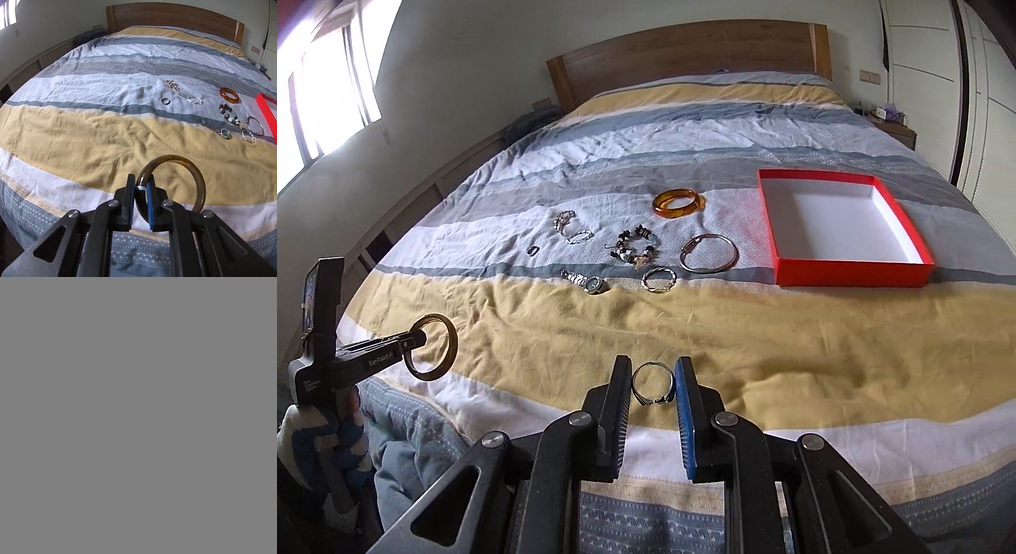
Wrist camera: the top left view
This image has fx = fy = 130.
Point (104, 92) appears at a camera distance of 34 cm.
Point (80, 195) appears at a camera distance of 17 cm.
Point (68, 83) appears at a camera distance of 39 cm.
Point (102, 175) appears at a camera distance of 20 cm.
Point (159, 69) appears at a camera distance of 43 cm.
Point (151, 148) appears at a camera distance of 22 cm.
